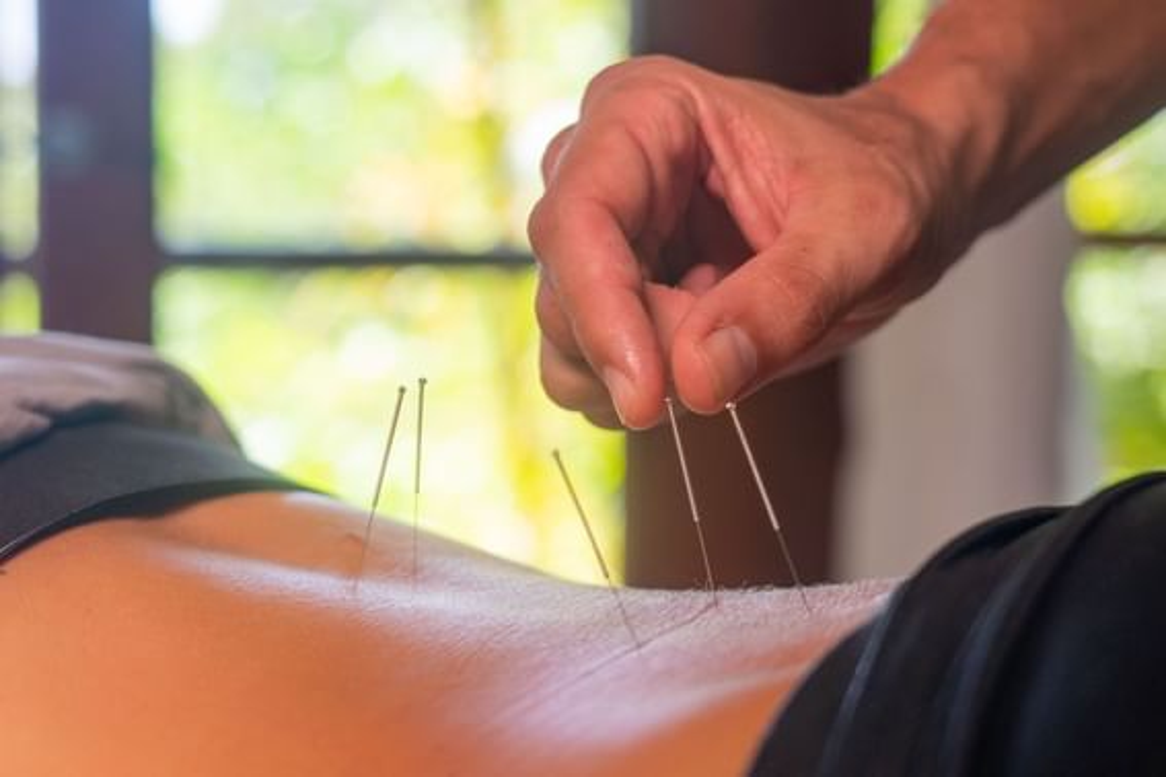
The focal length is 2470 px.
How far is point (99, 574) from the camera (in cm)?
49.7
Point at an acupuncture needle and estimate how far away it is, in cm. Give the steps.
Location: (691, 496)
Opposite edges: (667, 397), (716, 603)
Size in the image = √((716 - 667)² + (603 - 397)²) = 212 px
Physical size ≈ 4.4 cm
Depth = focal length × physical size / size in the image = 2470 × 4.4 / 212 = 51.3 cm
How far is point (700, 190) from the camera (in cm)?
60.7
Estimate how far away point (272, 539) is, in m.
0.529
